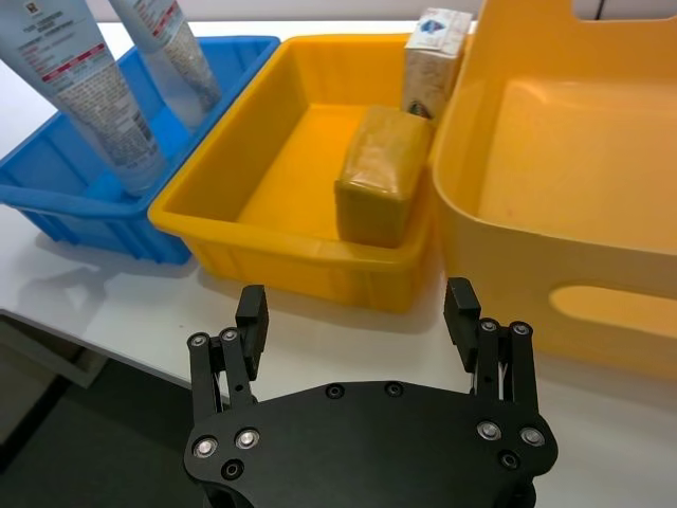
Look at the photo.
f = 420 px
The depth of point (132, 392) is 1019 mm.
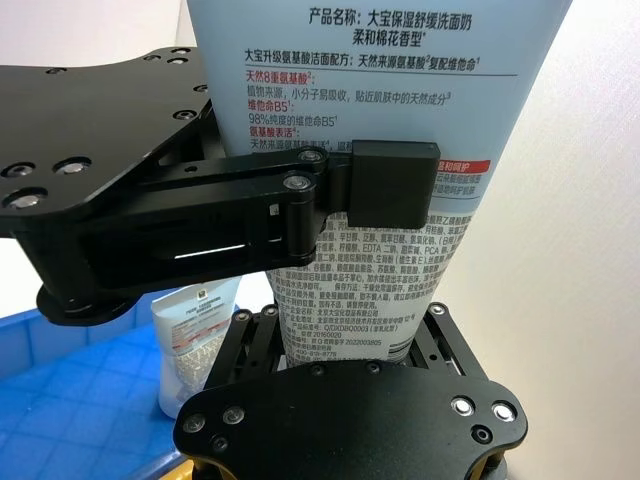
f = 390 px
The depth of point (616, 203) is 316 mm.
